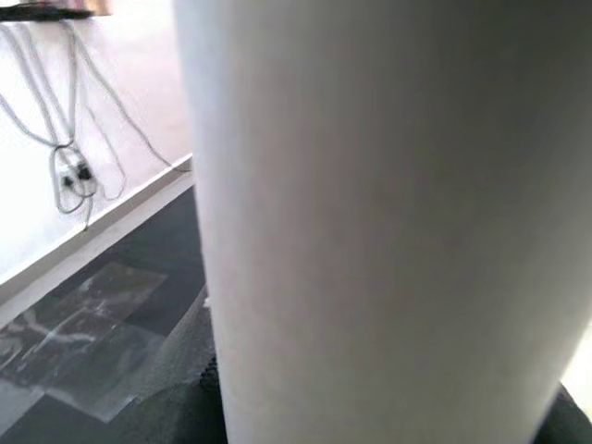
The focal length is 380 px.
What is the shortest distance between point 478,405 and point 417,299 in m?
0.02

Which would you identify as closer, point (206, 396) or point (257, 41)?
point (257, 41)

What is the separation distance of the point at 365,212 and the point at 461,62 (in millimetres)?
19

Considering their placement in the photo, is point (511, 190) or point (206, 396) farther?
point (206, 396)

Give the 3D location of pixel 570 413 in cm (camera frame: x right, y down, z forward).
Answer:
(4.5, 3.2, 6.2)

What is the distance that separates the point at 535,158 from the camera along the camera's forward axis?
43mm

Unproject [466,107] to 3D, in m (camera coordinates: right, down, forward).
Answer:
(0.019, -0.012, 0.041)

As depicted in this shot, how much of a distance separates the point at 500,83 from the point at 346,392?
47 mm

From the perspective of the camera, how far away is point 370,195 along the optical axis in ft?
0.15

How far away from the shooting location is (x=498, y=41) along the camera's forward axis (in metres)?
0.04

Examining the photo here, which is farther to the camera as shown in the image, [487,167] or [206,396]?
[206,396]

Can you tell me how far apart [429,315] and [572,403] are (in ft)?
0.12

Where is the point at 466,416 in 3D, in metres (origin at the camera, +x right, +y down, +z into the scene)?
(0.027, 0.031, 0.058)

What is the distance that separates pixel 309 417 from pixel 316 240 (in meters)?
0.03

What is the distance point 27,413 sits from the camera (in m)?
0.23

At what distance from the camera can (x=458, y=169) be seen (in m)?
0.04

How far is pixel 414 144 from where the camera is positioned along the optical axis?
43 mm

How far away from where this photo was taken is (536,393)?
6.0 cm

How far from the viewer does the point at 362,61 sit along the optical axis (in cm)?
4.2

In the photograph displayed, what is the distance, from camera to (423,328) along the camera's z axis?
0.05 metres

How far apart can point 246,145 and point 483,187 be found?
0.03m
